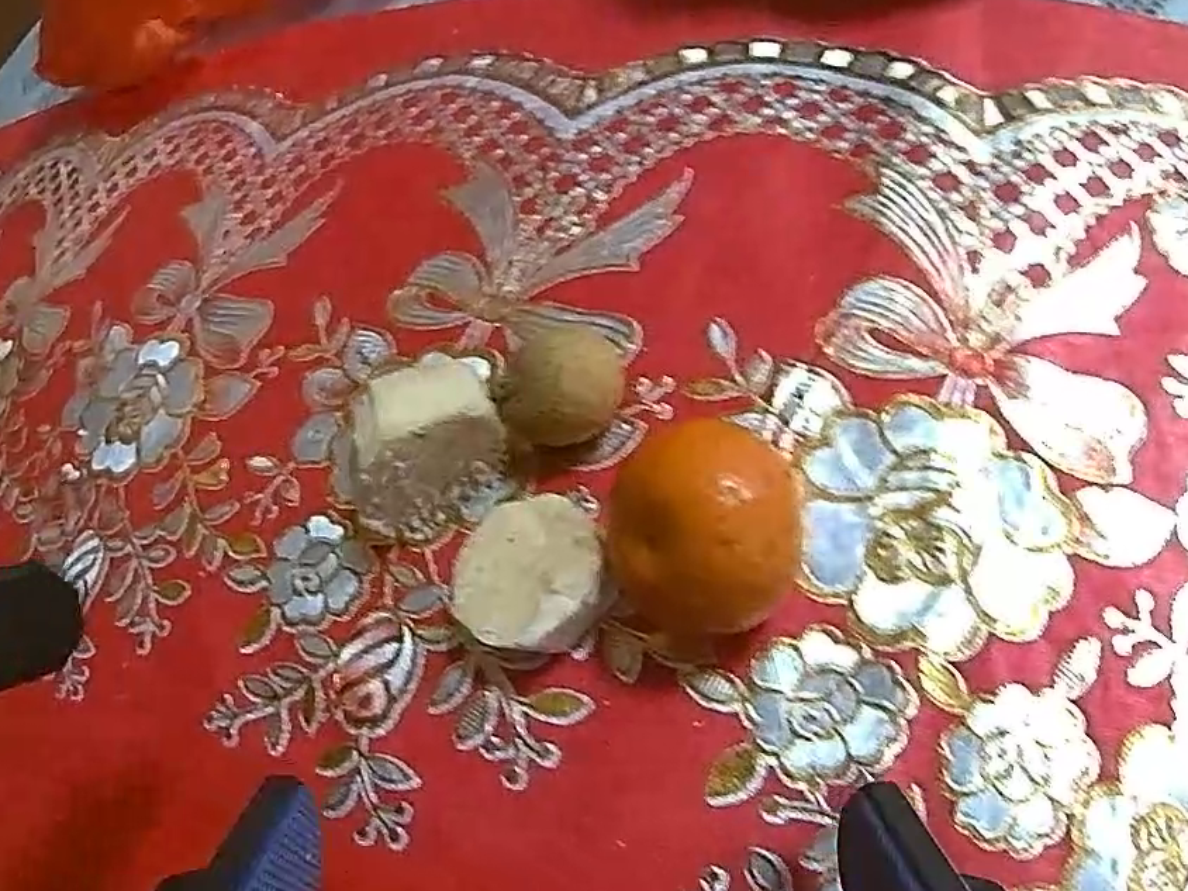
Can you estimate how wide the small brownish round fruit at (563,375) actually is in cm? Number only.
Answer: 2.3
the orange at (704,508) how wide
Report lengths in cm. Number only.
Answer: 3.1
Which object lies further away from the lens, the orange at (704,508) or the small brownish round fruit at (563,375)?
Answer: small brownish round fruit
